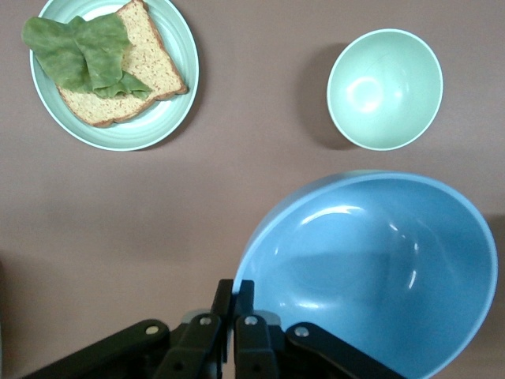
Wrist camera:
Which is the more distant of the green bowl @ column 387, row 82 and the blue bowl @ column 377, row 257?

The green bowl, I'd say.

